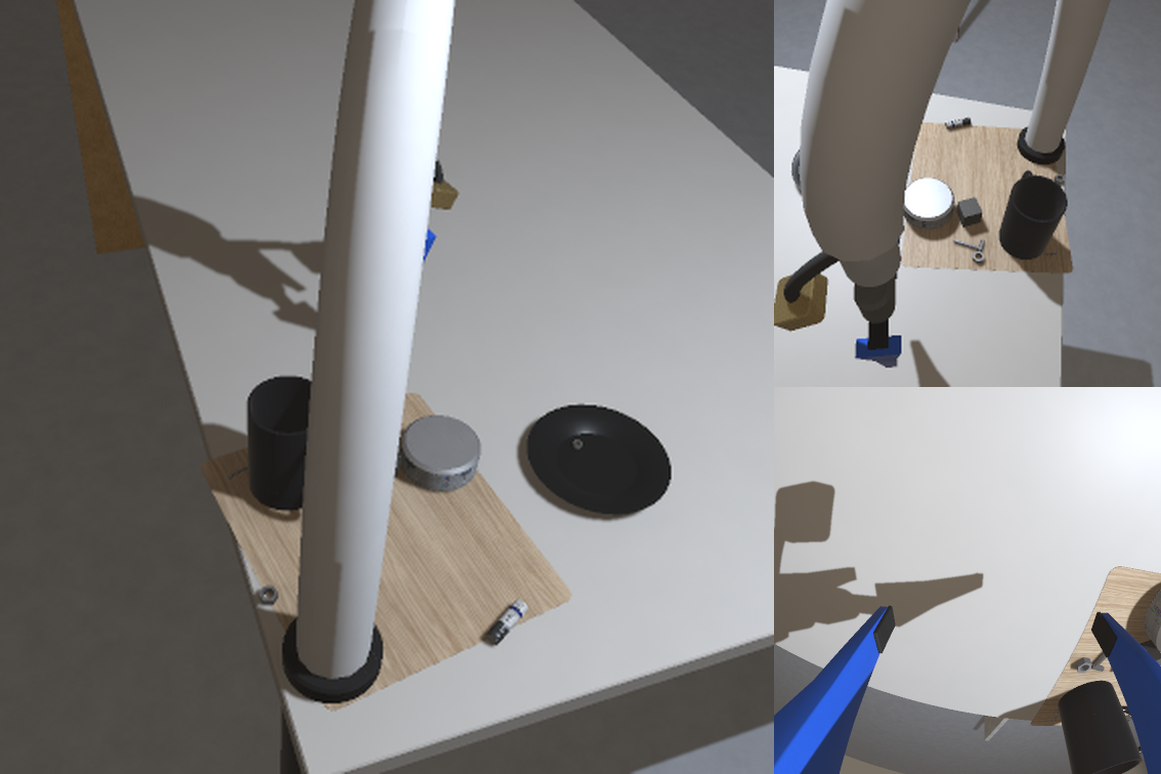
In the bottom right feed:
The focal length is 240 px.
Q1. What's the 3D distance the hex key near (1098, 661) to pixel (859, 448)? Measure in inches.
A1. 12.0 in

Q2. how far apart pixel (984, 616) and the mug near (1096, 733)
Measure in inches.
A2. 7.1 in

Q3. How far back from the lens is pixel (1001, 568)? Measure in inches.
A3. 7.4 in

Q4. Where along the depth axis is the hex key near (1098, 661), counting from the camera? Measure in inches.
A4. 9.1 in

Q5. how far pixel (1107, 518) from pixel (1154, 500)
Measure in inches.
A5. 2.0 in

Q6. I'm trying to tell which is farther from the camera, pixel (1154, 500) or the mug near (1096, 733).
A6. The mug near (1096, 733)

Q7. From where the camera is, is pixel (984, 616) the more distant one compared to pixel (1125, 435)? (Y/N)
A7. Y

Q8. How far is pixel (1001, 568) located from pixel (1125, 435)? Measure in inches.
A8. 5.7 in

